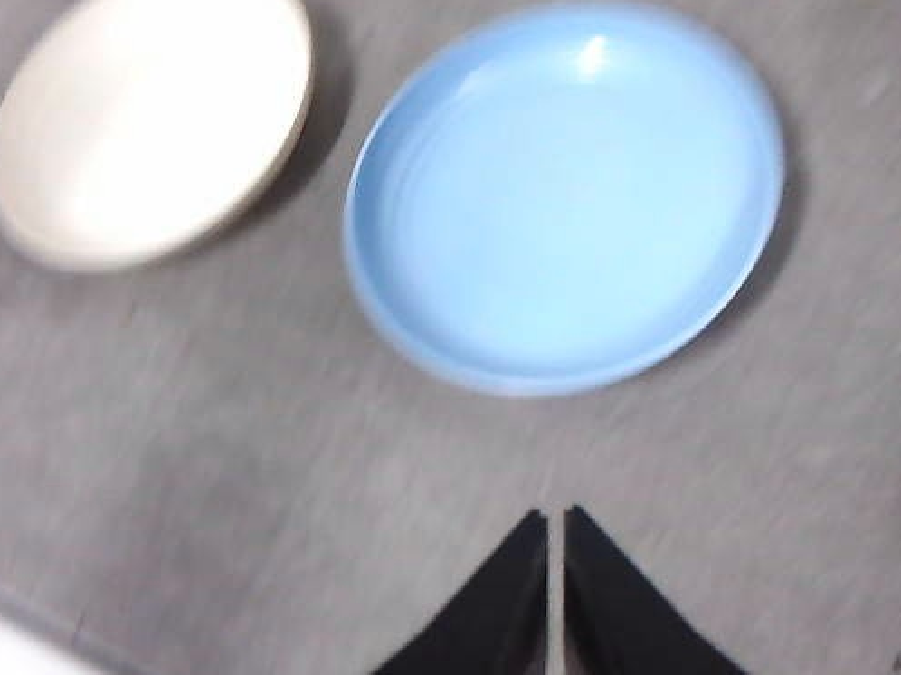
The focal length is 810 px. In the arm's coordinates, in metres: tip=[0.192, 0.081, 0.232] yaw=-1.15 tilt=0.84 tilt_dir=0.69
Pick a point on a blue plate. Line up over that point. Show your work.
Blue plate: at (567, 196)
Spot straight below the gripper: (711, 644)
Gap right in the picture ≈ -0.051 m
Gap up in the picture ≈ 0.200 m
Picture right, in the arm's axes = (cos(yaw), sin(yaw)) = (cos(-1.15), sin(-1.15)) = (0.408, -0.913)
Picture up, in the arm's axes = (-sin(yaw), cos(yaw)) = (0.913, 0.408)
Move = gap right × picture right + gap up × picture up = -0.051 × (0.408, -0.913) + 0.200 × (0.913, 0.408) = (0.162, 0.128) m
Target = tip + move = (0.192, 0.081) + (0.162, 0.128) = (0.354, 0.209) m
Distance to move = √(0.162² + 0.128²) = 0.206 m
Lined up to begin with (within 0.02 m)? 0.206 ≥ 0.02, so no
